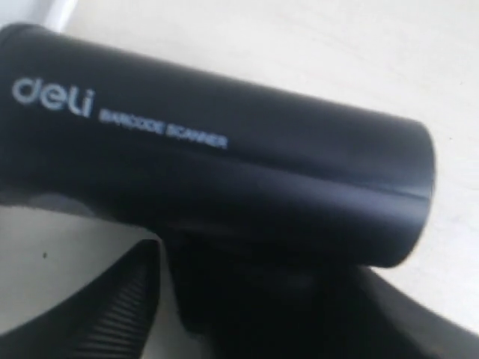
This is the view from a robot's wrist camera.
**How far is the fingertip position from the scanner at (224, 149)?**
approx. 2.2 in

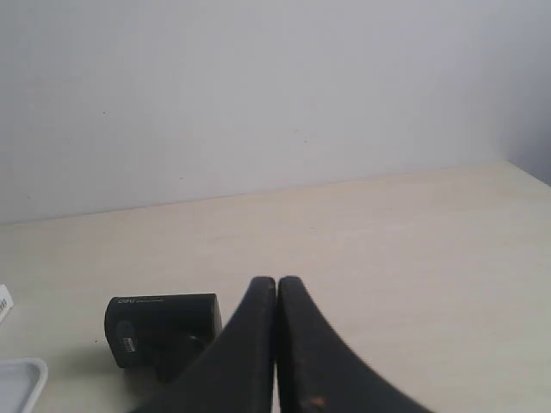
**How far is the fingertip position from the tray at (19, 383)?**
approx. 14.7 in

